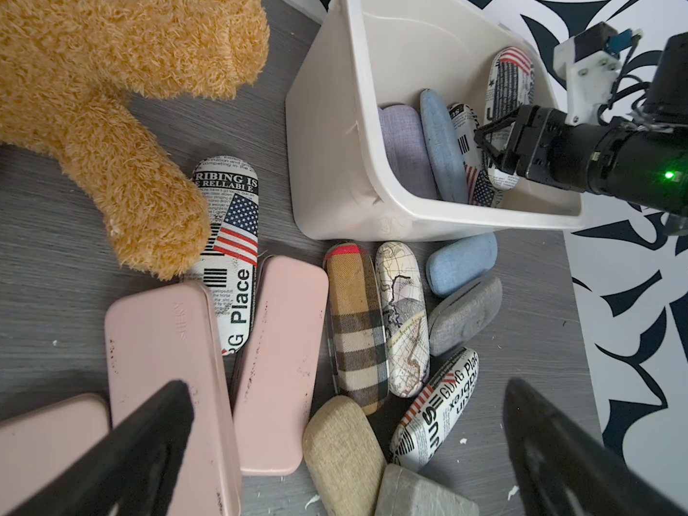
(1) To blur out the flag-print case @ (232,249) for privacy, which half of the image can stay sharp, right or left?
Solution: Right
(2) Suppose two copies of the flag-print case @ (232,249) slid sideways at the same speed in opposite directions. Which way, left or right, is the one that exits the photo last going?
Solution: Right
